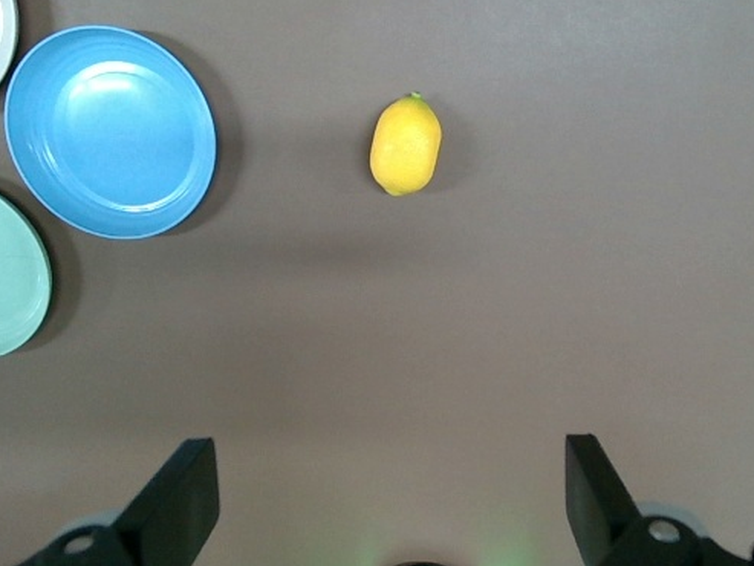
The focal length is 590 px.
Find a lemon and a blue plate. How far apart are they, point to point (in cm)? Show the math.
Lemon: at (406, 143), depth ≈ 51.0 cm
Blue plate: at (110, 126), depth ≈ 56.9 cm
Offset across the image ≈ 29.0 cm
Depth offset = 56.9 - 51.0 = 5.9 cm
Total distance = sqrt(offset across the image^2 + depth offset^2) = sqrt(29.0^2 + 5.9^2) = 29.6 cm
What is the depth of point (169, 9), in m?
0.549
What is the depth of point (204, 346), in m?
0.634
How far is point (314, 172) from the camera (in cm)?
58.3
